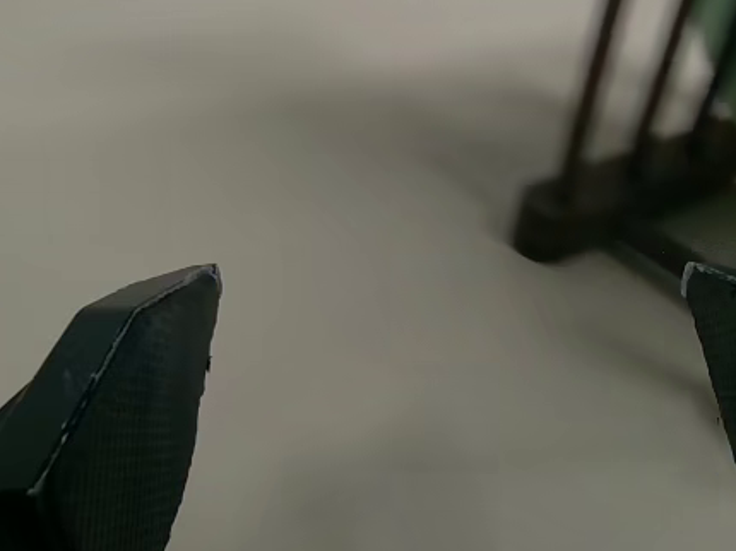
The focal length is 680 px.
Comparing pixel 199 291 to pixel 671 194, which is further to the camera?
pixel 671 194

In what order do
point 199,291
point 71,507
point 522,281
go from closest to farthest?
1. point 71,507
2. point 199,291
3. point 522,281

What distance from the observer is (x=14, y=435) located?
2.46 inches

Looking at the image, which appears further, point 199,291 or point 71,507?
point 199,291

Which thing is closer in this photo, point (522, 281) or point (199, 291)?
point (199, 291)

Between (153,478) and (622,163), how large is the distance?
0.209 m

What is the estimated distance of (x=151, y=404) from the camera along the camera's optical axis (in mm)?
77

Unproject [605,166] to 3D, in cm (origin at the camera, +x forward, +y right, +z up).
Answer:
(23.6, 8.4, 3.9)

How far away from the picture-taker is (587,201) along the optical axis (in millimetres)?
219

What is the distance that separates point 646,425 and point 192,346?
0.415 ft

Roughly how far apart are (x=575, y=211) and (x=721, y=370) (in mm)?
128

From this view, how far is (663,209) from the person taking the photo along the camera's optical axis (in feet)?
0.796

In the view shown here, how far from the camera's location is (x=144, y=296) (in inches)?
3.19

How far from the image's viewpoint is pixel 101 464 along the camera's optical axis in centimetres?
6.6

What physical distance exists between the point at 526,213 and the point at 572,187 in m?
0.017

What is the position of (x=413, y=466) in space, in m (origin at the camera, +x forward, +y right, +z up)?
(0.154, 0.010, -0.043)

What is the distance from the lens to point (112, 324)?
0.242ft

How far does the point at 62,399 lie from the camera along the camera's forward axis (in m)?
0.065

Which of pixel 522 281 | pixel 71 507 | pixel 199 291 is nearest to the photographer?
pixel 71 507

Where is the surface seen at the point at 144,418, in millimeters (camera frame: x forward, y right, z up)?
(76, -24, -16)

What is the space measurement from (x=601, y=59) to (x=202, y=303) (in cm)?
14.8

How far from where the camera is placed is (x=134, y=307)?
76mm
